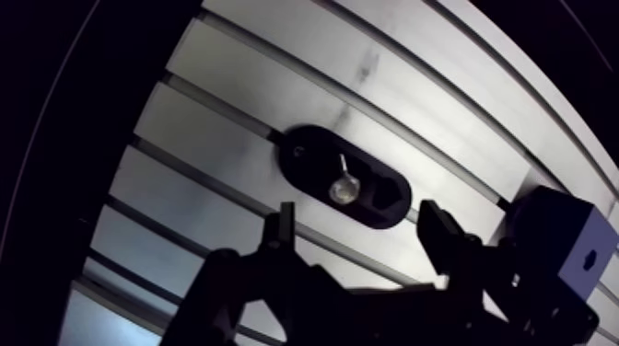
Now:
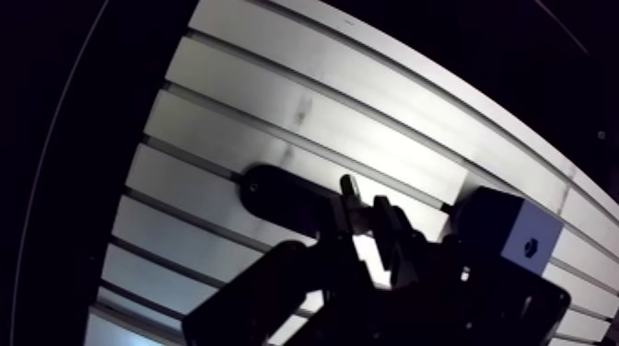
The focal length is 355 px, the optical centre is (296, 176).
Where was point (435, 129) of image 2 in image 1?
[505, 113]
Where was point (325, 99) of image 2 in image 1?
[393, 57]
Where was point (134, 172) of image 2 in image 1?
[146, 117]
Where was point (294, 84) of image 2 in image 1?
[360, 33]
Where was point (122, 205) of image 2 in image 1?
[124, 158]
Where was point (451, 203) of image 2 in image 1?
[510, 200]
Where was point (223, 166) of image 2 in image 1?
[261, 121]
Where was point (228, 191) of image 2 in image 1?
[265, 153]
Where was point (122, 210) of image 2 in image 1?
[124, 163]
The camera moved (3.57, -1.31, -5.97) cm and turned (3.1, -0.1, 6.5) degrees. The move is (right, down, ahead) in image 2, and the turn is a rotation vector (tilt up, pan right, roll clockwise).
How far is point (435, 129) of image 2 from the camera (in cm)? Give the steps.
In image 1: (505, 113)
Lens distortion: too large to triangulate
Estimated depth ≈ 31.7 cm
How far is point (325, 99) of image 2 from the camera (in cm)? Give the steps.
In image 1: (393, 57)
Lens distortion: too large to triangulate
Estimated depth ≈ 30.0 cm
